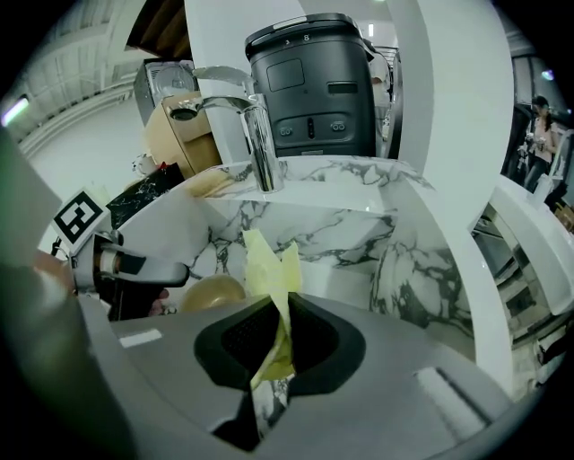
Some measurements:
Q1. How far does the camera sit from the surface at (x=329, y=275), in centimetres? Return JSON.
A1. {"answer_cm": 22.9}

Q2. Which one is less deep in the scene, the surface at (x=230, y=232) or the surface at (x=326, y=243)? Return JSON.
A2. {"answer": "surface at (x=326, y=243)"}

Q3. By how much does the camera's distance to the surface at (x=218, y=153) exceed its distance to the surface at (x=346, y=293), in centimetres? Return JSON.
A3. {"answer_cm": 51.3}

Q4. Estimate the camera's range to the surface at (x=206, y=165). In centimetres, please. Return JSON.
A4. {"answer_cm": 68.0}

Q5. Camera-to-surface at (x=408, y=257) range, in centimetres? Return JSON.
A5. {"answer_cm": 9.6}

